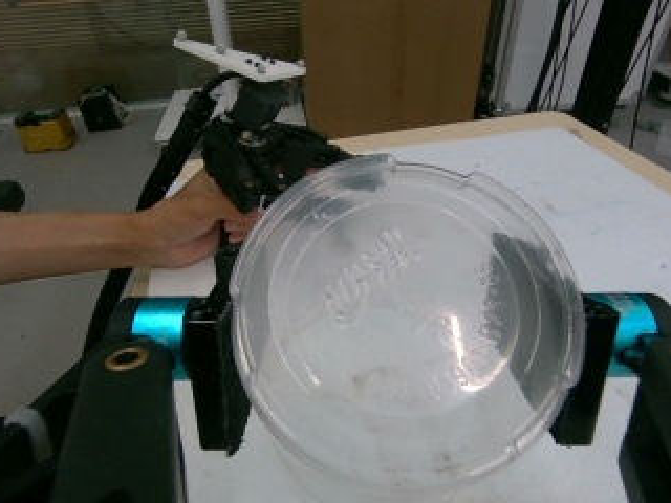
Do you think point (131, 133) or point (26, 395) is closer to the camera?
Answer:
Point (26, 395)
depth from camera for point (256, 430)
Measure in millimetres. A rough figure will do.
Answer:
266 millimetres
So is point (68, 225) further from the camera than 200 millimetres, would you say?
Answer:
Yes
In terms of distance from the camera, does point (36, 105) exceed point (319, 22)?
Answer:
Yes
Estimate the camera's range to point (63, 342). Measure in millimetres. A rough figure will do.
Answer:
1090 millimetres
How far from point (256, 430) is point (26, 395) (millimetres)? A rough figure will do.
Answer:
980 millimetres
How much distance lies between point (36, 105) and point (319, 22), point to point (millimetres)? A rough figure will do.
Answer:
1504 millimetres
